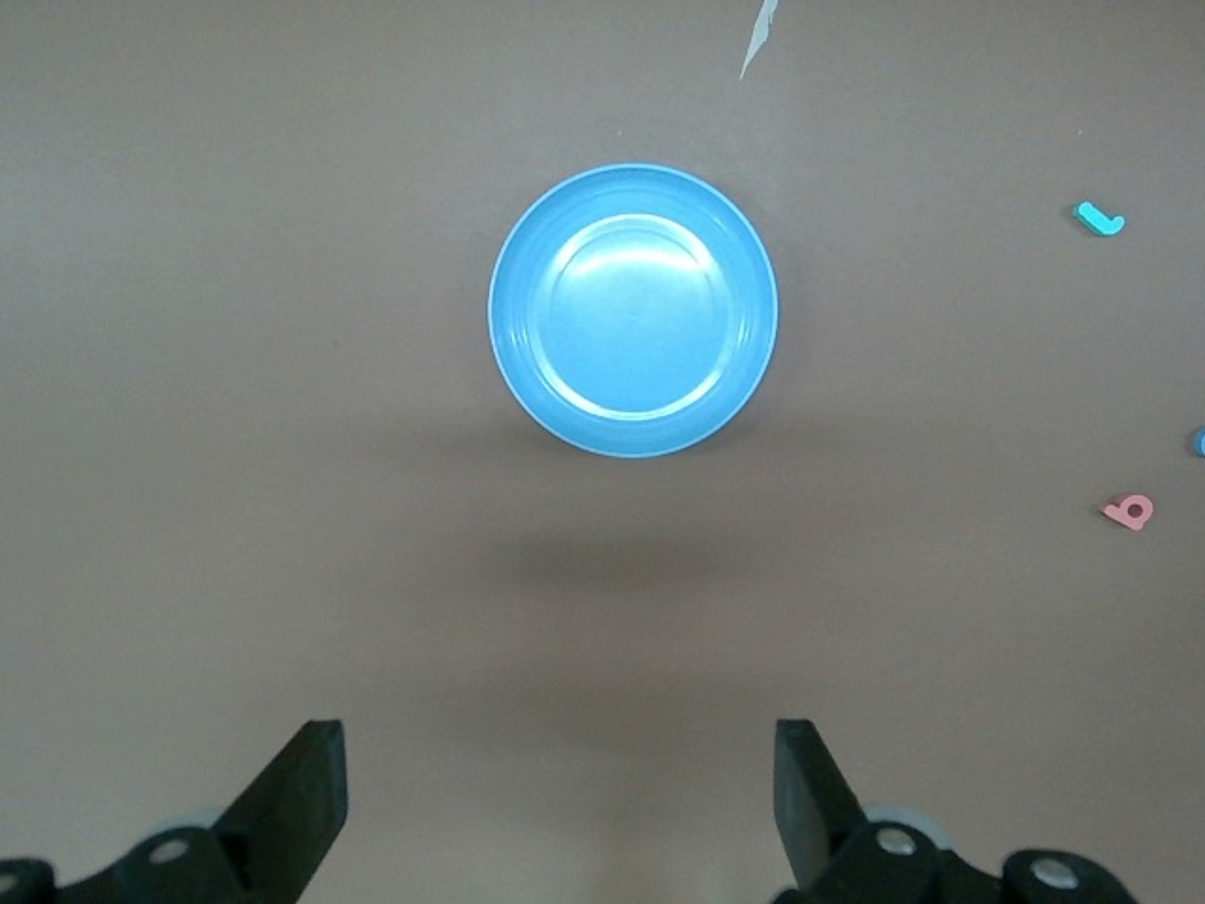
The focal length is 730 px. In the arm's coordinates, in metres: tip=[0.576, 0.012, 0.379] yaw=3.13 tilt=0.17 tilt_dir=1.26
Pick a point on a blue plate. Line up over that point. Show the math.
Blue plate: pixel (633, 292)
Spot straight below the gripper: (620, 415)
Offset right in the picture ≈ 0.010 m
Offset up in the picture ≈ 0.085 m
Picture right, in the arm's axes = (cos(yaw), sin(yaw)) = (cos(3.13), sin(3.13)) = (-1.000, 0.012)
Picture up, in the arm's axes = (-sin(yaw), cos(yaw)) = (-0.012, -1.000)
Move = offset right * picture right + offset up * picture up = 0.010 * (-1.000, 0.012) + 0.085 * (-0.012, -1.000) = (-0.011, -0.085) m
Goal = tip + move = (0.576, 0.012) + (-0.011, -0.085) = (0.565, -0.073) m
Distance to move = sqrt((-0.011)^2 + (-0.085)^2) = 0.086 m
Lined up already (within 0.02 m)? 0.086 >= 0.02, so no
